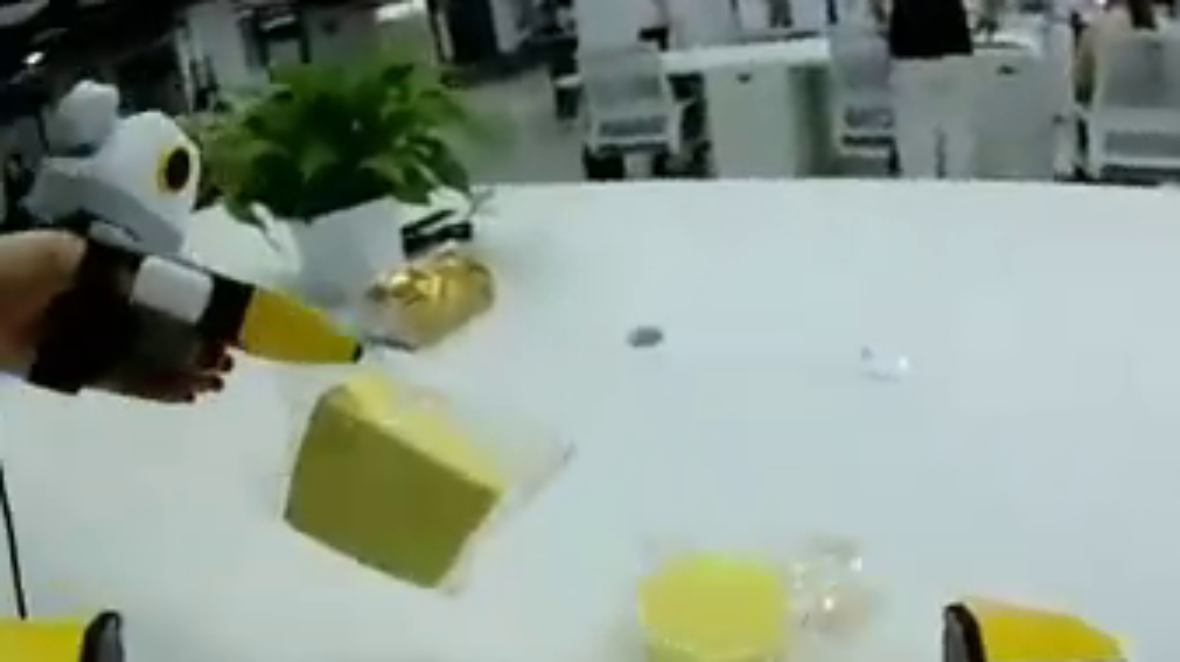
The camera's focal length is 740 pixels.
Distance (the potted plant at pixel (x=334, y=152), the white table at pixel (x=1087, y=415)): 841 millimeters
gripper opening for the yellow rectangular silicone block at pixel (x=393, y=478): 82 millimeters
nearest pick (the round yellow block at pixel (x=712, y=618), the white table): the round yellow block
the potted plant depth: 884 millimeters
